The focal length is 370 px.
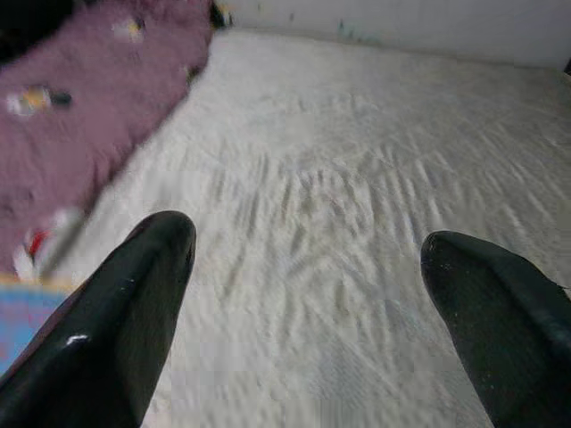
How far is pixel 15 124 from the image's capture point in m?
0.69

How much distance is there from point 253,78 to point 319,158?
0.40 m

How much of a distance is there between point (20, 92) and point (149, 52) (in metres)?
0.34

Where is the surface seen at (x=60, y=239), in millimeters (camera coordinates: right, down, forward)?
(-312, 37, 497)

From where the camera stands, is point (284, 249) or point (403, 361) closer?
point (403, 361)

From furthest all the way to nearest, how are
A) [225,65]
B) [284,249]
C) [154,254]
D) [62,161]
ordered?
[225,65]
[62,161]
[284,249]
[154,254]

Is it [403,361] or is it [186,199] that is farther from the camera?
[186,199]

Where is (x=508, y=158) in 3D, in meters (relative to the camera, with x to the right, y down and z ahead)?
(0.511, -0.126, 0.826)

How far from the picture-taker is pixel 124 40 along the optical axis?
1016 mm

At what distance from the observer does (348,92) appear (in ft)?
3.29

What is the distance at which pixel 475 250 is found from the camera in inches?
3.20

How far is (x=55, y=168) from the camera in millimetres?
595

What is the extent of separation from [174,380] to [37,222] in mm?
305

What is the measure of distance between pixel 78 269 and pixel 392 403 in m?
0.43

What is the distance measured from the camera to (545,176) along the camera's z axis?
0.79 m

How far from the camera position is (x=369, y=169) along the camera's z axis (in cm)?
73.1

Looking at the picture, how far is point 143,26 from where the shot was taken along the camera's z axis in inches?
43.15

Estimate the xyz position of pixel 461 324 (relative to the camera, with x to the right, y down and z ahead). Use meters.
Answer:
(0.041, 0.026, 0.083)

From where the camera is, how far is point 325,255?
54.5 centimetres

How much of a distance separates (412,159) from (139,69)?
27.74 inches

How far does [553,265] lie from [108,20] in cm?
129.3

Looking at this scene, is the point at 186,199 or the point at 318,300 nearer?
the point at 318,300

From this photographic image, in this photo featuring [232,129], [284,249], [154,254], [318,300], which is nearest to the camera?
[154,254]
